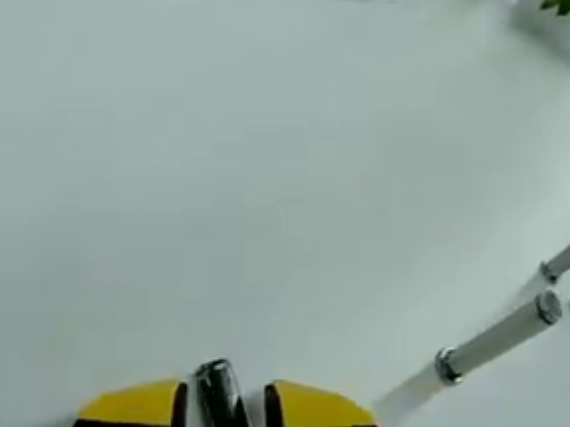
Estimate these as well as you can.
Along the camera's viewing axis, the pin at (217, 414) is 117 millimetres out.
The distance from the pin at (217, 414) to the spot at (539, 46) is 716 millimetres.
Of the spot at (4, 414) and the spot at (555, 400), the camera is farther from the spot at (555, 400).
